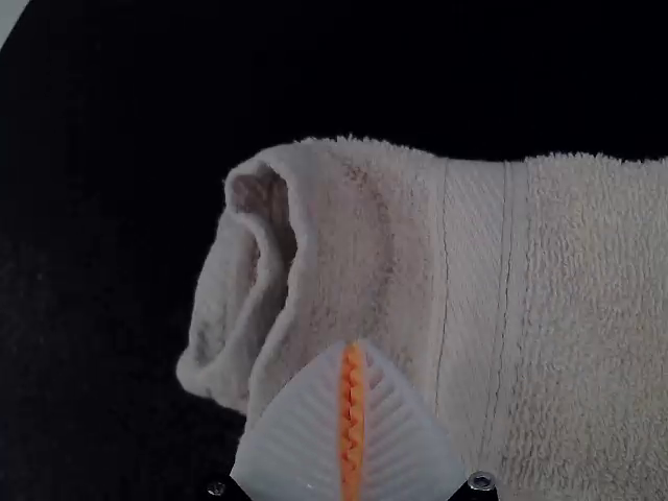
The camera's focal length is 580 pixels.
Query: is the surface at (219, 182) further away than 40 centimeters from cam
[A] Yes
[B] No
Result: B
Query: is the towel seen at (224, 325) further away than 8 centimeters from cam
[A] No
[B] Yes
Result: B
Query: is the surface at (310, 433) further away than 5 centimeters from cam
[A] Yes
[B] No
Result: A
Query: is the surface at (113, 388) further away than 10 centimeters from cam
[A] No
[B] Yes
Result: B
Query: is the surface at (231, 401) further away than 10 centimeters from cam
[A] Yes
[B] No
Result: A
